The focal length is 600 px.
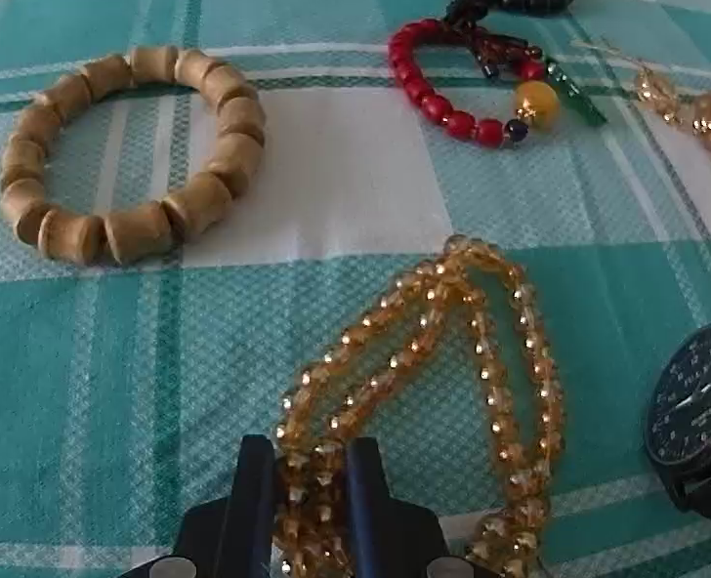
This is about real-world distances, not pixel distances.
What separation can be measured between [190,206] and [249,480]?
0.079m

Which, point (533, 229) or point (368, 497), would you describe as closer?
point (368, 497)

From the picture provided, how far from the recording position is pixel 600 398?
146 mm

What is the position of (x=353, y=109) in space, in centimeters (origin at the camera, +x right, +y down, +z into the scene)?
(0.0, -6.0, 19.7)

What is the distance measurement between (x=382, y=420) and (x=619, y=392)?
0.065 metres

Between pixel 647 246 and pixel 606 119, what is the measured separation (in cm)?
5.9

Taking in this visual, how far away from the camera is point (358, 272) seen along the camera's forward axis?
0.159 metres

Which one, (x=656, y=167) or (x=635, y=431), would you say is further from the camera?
(x=656, y=167)

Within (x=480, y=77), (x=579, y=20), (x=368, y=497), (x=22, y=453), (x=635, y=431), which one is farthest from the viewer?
(x=579, y=20)

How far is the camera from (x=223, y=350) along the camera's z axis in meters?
0.140

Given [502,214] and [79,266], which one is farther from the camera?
[502,214]

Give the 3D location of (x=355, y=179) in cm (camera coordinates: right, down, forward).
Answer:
(0.0, -3.3, 17.8)

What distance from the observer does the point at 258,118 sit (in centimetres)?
17.5

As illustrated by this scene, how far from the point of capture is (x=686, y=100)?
0.773 ft

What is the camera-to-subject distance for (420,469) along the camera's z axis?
0.130m

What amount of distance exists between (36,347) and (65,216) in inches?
1.37

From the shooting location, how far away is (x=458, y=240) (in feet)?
0.541

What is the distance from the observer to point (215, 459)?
0.125 metres

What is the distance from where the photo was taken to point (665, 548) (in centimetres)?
12.3

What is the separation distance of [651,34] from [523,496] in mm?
257

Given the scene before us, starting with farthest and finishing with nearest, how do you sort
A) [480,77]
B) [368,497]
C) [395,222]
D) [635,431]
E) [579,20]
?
[579,20]
[480,77]
[395,222]
[635,431]
[368,497]

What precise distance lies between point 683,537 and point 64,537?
0.475 ft

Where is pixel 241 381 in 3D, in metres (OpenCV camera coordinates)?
(-0.026, 0.021, 0.136)
